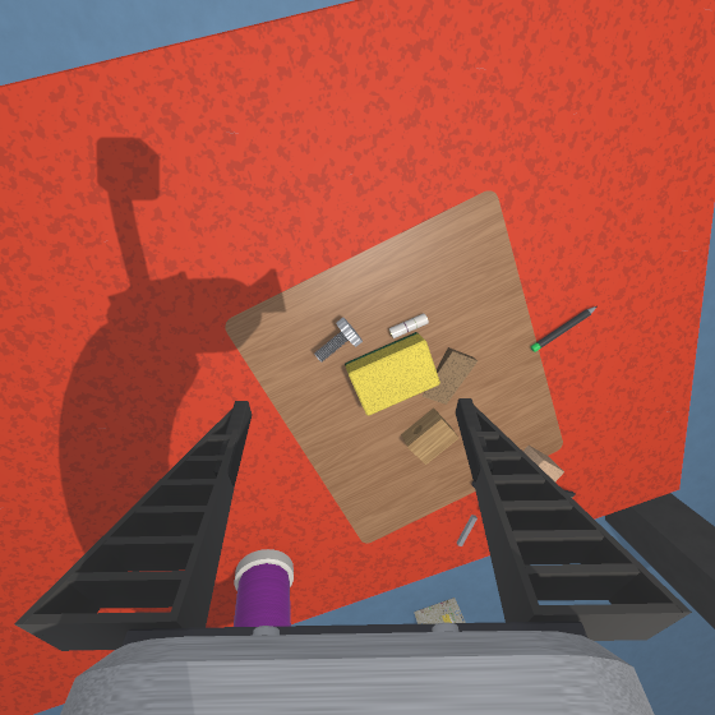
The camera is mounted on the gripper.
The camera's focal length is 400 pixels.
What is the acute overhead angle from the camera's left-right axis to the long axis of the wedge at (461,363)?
Approximately 66 degrees

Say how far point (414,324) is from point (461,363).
Approximately 9.2cm

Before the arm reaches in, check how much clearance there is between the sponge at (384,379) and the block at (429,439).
Approximately 5.3cm

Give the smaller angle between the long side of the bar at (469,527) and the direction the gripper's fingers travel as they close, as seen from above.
Approximately 70 degrees

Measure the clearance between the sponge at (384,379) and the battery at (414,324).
Approximately 0.7cm

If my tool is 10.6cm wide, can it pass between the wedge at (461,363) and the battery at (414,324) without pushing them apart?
Nope

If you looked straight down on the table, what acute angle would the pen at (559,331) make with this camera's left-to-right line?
Approximately 33 degrees

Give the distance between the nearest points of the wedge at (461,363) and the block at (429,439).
Approximately 1.1cm

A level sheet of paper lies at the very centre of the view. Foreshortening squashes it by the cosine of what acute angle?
Approximately 24 degrees

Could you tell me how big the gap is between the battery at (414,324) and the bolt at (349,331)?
Approximately 3.9cm

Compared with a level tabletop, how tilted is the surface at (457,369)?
Approximately 11 degrees

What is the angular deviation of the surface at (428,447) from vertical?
Approximately 90 degrees

